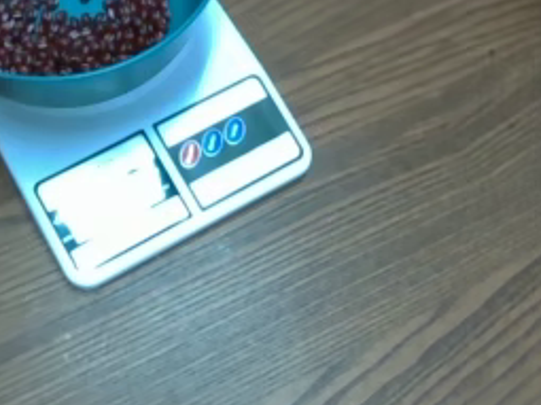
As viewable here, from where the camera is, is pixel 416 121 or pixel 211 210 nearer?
pixel 211 210

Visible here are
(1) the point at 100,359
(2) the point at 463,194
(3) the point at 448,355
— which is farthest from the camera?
(2) the point at 463,194

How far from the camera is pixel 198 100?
15.19 inches

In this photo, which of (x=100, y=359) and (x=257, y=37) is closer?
(x=100, y=359)

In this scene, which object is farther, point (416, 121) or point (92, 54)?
point (416, 121)

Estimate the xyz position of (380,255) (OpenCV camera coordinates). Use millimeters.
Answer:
(61, 30, 394)

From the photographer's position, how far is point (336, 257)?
0.390m

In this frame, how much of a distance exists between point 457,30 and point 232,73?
0.155m

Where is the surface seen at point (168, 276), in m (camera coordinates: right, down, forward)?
(-0.056, 0.041, 0.372)

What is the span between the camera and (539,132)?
1.431 feet

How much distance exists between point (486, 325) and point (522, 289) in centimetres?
3.1

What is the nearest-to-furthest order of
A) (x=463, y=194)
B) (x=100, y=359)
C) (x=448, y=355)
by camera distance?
(x=100, y=359) < (x=448, y=355) < (x=463, y=194)

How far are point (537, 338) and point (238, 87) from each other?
0.707 feet

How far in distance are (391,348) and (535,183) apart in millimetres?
136

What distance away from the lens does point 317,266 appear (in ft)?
1.267

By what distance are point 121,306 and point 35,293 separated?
0.155 feet

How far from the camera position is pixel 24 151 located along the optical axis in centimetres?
36.1

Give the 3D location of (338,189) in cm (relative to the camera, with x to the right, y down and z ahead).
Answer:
(3.8, -0.7, 40.4)

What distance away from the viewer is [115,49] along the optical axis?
1.194 feet

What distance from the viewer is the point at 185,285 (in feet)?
1.220

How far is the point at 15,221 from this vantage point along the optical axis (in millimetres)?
369

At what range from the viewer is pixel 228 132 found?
385mm

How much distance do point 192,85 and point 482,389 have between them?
8.99 inches
